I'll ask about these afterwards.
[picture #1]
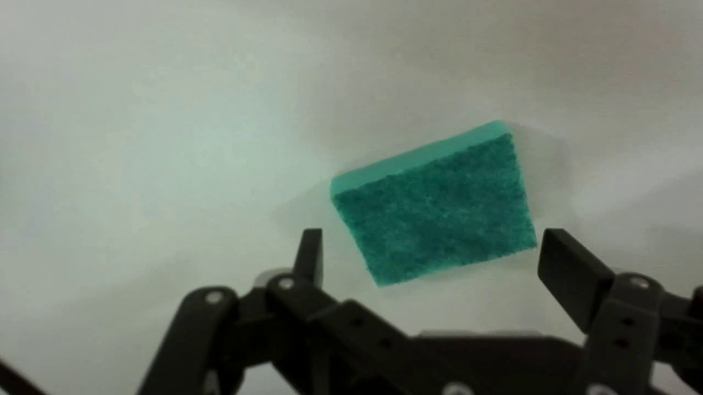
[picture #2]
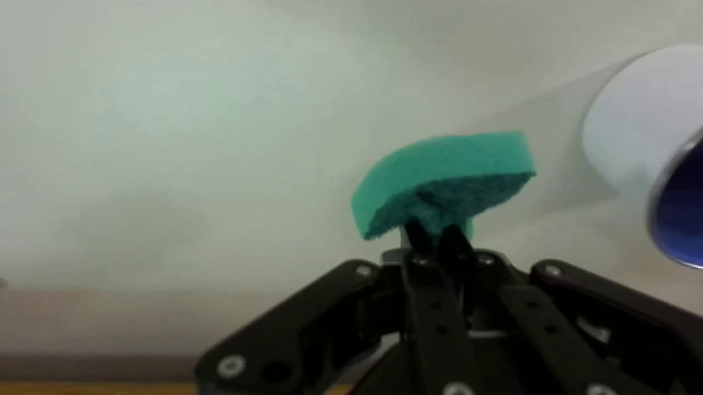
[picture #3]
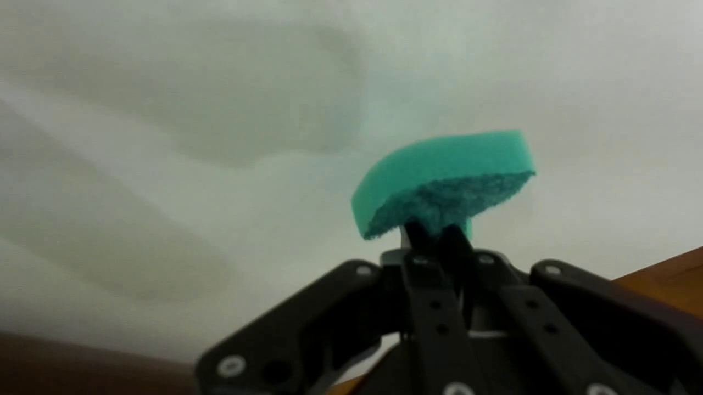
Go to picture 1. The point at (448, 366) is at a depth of 75mm.
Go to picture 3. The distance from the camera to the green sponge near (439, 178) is 131mm.
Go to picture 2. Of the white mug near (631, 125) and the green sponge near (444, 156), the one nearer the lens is the green sponge.
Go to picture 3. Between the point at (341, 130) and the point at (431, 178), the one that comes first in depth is the point at (431, 178).
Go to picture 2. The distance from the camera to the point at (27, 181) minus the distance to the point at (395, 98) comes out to 42mm.
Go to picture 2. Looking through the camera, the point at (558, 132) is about 255mm away.
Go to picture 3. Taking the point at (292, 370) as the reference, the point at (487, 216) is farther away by 156mm.
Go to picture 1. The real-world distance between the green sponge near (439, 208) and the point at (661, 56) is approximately 108mm.
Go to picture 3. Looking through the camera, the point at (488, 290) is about 109mm away.
